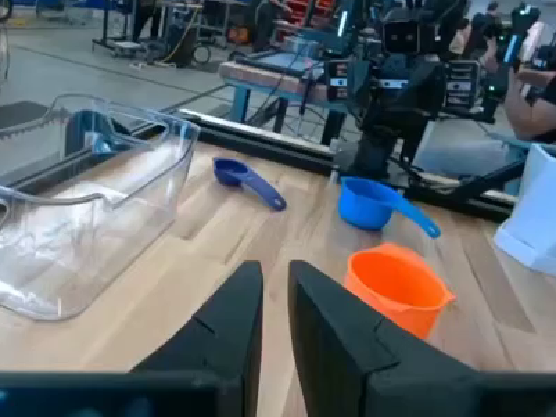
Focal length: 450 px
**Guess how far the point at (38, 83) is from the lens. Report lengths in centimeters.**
Somewhere near 363.9 cm.

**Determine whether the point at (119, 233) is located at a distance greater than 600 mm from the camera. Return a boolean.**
False

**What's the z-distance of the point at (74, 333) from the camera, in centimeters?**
About 31.7 cm.

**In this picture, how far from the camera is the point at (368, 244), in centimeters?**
The point at (368, 244) sits about 56.6 cm away.

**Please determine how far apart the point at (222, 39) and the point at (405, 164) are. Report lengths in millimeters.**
That's roughly 4073 mm.

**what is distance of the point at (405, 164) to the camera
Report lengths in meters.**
I'd estimate 0.766 m.

